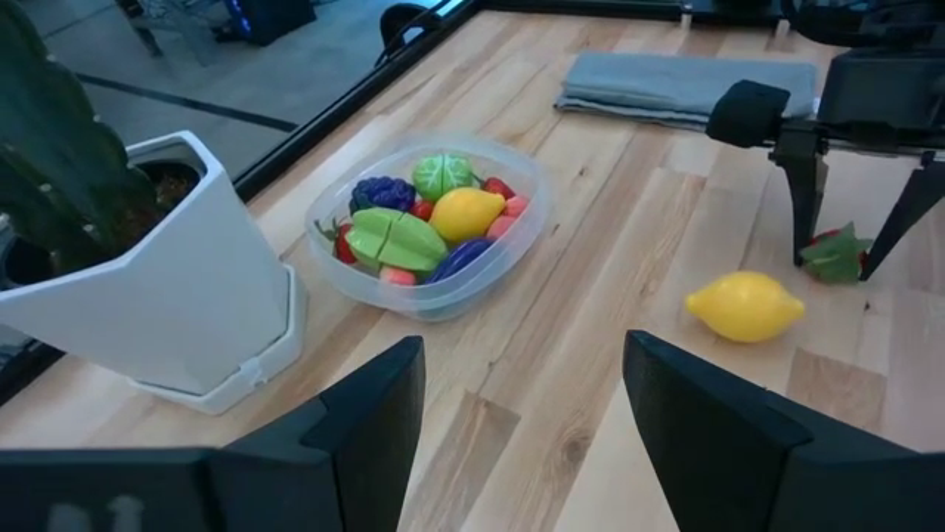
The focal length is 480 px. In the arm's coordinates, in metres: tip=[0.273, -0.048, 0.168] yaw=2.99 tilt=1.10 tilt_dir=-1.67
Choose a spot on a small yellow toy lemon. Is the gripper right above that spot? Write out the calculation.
Small yellow toy lemon: pixel (746, 308)
Where the gripper would land: below the picture
Offset right in the picture ≈ 0.137 m
Offset up in the picture ≈ 0.117 m
Picture right, in the arm's axes = (cos(yaw), sin(yaw)) = (cos(2.99), sin(2.99)) = (-0.989, 0.151)
Picture up, in the arm's axes = (-sin(yaw), cos(yaw)) = (-0.151, -0.989)
Move = offset right * picture right + offset up * picture up = 0.137 * (-0.989, 0.151) + 0.117 * (-0.151, -0.989) = (-0.153, -0.095) m
Target = tip + move = (0.273, -0.048) + (-0.153, -0.095) = (0.120, -0.143) m
Length of the move = sqrt((-0.153)^2 + (-0.095)^2) = 0.180 m
Lined up (within 0.02 m)? 0.180 >= 0.02, so no
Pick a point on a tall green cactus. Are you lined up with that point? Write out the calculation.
Tall green cactus: pixel (80, 206)
Where the gripper would land: below the picture
Offset right in the picture ≈ -0.215 m
Offset up in the picture ≈ 0.125 m
Picture right, in the arm's axes = (cos(yaw), sin(yaw)) = (cos(2.99), sin(2.99)) = (-0.989, 0.151)
Picture up, in the arm's axes = (-sin(yaw), cos(yaw)) = (-0.151, -0.989)
Move = offset right * picture right + offset up * picture up = -0.215 * (-0.989, 0.151) + 0.125 * (-0.151, -0.989) = (0.194, -0.156) m
Target = tip + move = (0.273, -0.048) + (0.194, -0.156) = (0.467, -0.204) m
Length of the move = sqrt(0.194^2 + (-0.156)^2) = 0.249 m
Lined up (within 0.02 m)? 0.249 >= 0.02, so no
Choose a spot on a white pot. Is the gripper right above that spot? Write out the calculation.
White pot: pixel (182, 315)
Where the gripper would land: below the picture
Offset right in the picture ≈ -0.187 m
Offset up in the picture ≈ 0.102 m
Picture right, in the arm's axes = (cos(yaw), sin(yaw)) = (cos(2.99), sin(2.99)) = (-0.989, 0.151)
Picture up, in the arm's axes = (-sin(yaw), cos(yaw)) = (-0.151, -0.989)
Move = offset right * picture right + offset up * picture up = -0.187 * (-0.989, 0.151) + 0.102 * (-0.151, -0.989) = (0.170, -0.129) m
Target = tip + move = (0.273, -0.048) + (0.170, -0.129) = (0.443, -0.177) m
Length of the move = sqrt(0.170^2 + (-0.129)^2) = 0.213 m
Lined up (within 0.02 m)? 0.213 >= 0.02, so no
